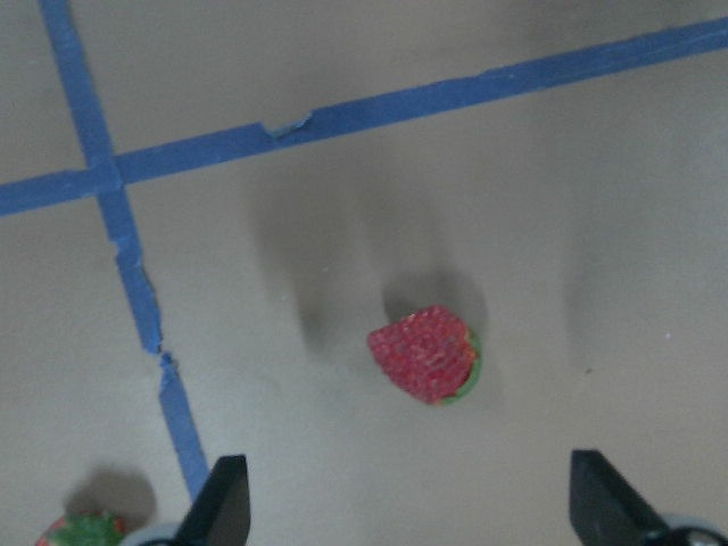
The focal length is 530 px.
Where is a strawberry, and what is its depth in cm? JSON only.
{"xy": [428, 352], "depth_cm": 16.6}
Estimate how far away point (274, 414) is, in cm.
19.4
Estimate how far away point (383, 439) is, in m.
0.20
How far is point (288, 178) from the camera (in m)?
0.18
